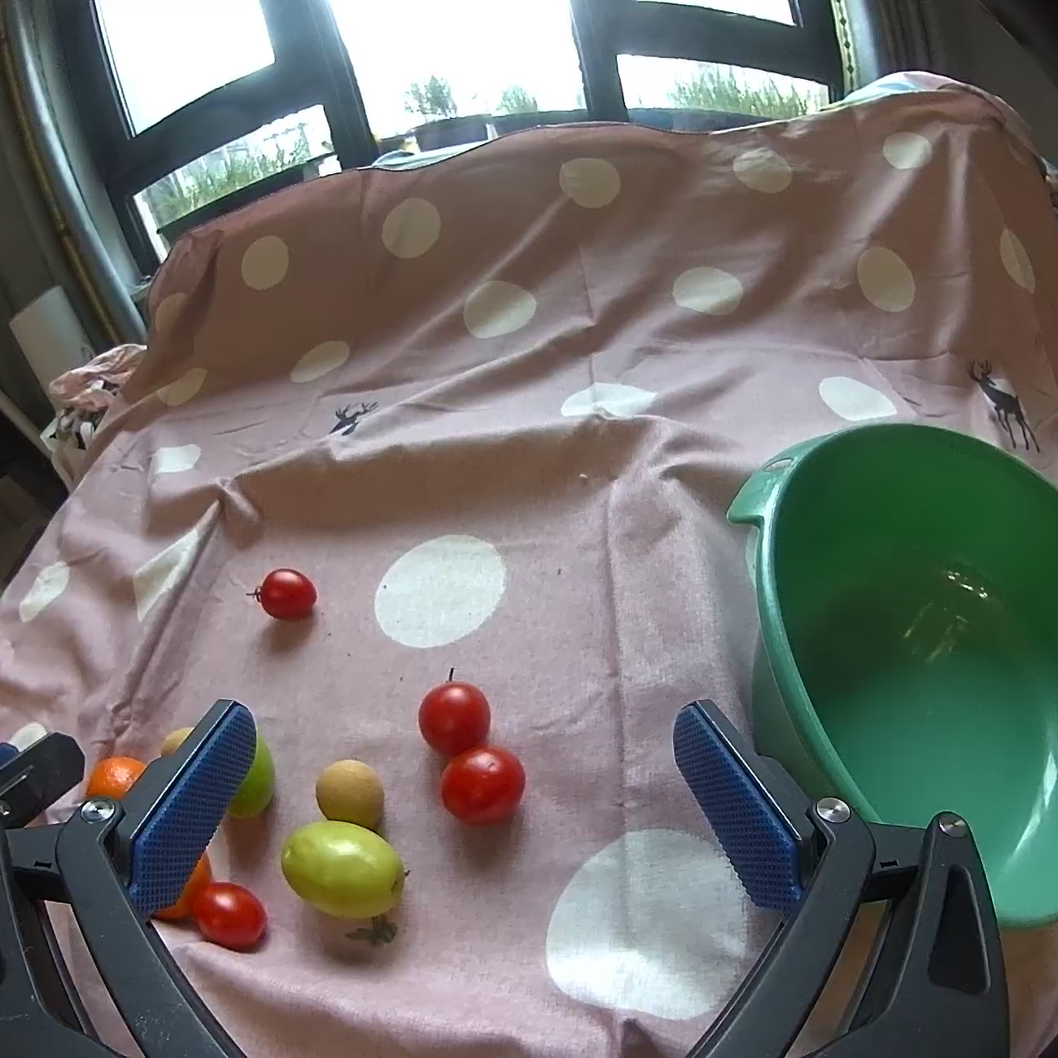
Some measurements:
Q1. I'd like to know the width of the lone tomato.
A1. 3.2 centimetres

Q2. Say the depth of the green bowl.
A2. 14.4 centimetres

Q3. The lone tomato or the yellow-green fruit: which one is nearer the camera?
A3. the yellow-green fruit

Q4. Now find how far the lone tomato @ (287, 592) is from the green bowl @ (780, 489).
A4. 22.9 centimetres

